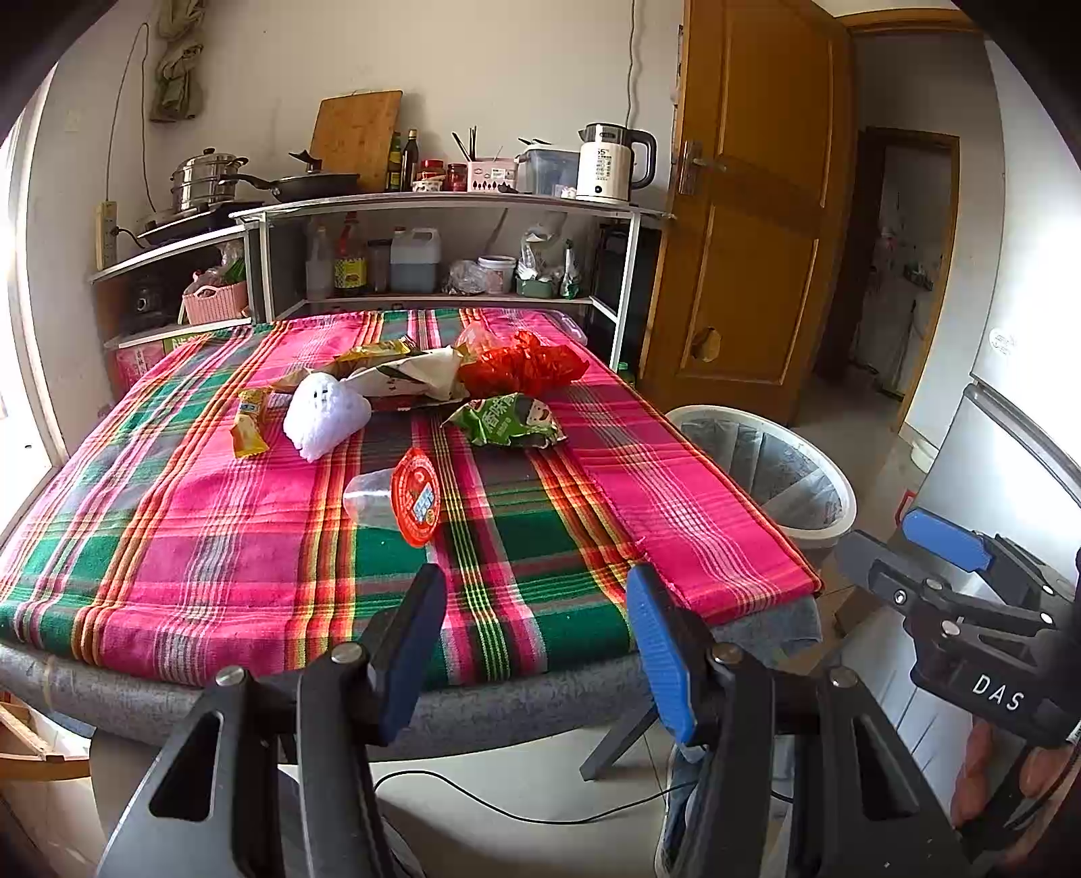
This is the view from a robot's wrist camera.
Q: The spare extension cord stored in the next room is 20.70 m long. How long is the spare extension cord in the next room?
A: The spare extension cord is 20.70 m long.
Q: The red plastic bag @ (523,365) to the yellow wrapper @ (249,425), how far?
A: 209 millimetres
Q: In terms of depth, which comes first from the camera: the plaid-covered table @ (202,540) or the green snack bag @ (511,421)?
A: the plaid-covered table
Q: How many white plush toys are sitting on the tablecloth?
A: Just one
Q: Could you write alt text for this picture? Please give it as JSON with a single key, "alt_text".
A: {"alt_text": "A gripper reaches toward a table with a bright plaid cloth, scattered with crumpled wrappers and a small white plush toy, with kitchen shelves behind."}
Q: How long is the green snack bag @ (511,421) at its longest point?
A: 73 millimetres
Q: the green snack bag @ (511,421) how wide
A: 36 millimetres
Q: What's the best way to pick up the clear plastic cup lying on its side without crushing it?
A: Grip its sides gently
